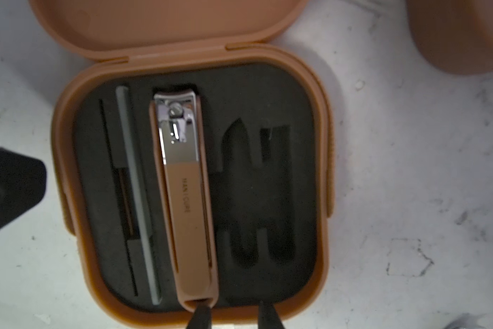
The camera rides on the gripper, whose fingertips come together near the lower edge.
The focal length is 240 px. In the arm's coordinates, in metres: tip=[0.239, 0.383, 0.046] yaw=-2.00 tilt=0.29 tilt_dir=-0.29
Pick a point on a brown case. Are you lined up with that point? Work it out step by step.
Brown case: pixel (100, 12)
Spot straight below the gripper: (234, 293)
Error right in the picture ≈ -0.053 m
Error up in the picture ≈ 0.110 m
Picture right, in the arm's axes = (cos(yaw), sin(yaw)) = (cos(-2.00), sin(-2.00)) = (-0.416, -0.909)
Picture up, in the arm's axes = (-sin(yaw), cos(yaw)) = (0.909, -0.416)
Move = error right * picture right + error up * picture up = -0.053 * (-0.416, -0.909) + 0.110 * (0.909, -0.416) = (0.122, 0.002) m
Goal = tip + move = (0.239, 0.383) + (0.122, 0.002) = (0.361, 0.385) m
Distance to move = sqrt(0.122^2 + 0.002^2) = 0.122 m
Lined up (within 0.02 m)? 0.122 >= 0.02, so no
